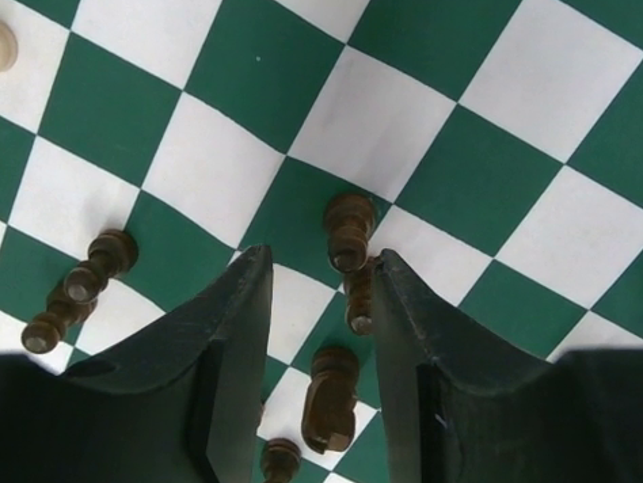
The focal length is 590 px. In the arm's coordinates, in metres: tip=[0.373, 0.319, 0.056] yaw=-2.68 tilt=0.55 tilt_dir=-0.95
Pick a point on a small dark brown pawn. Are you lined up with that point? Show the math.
Small dark brown pawn: at (350, 213)
Where the gripper would land: (327, 219)
Offset right in the image: about 0.007 m
Offset up in the image: about 0.001 m
Image right, in the arm's axes = (cos(yaw), sin(yaw)) = (cos(-2.68), sin(-2.68)) = (-0.895, -0.445)
Image up, in the arm's axes = (-sin(yaw), cos(yaw)) = (0.445, -0.895)
Move = offset right * image right + offset up * image up = 0.007 * (-0.895, -0.445) + 0.001 * (0.445, -0.895) = (-0.006, -0.004) m
Target = tip + move = (0.373, 0.319) + (-0.006, -0.004) = (0.367, 0.315) m
Distance to move = sqrt((-0.006)^2 + (-0.004)^2) = 0.007 m
Lined up (within 0.02 m)? 0.007 < 0.02, so yes
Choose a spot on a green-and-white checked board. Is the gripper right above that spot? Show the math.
Green-and-white checked board: at (525, 41)
Where the gripper would land: (327, 219)
Offset right in the image: about 0.054 m
Offset up in the image: about 0.050 m
Image right, in the arm's axes = (cos(yaw), sin(yaw)) = (cos(-2.68), sin(-2.68)) = (-0.895, -0.445)
Image up, in the arm's axes = (-sin(yaw), cos(yaw)) = (0.445, -0.895)
Move = offset right * image right + offset up * image up = 0.054 * (-0.895, -0.445) + 0.050 * (0.445, -0.895) = (-0.026, -0.069) m
Target = tip + move = (0.373, 0.319) + (-0.026, -0.069) = (0.347, 0.250) m
Distance to move = sqrt((-0.026)^2 + (-0.069)^2) = 0.074 m
Lined up (within 0.02 m)? 0.074 >= 0.02, so no
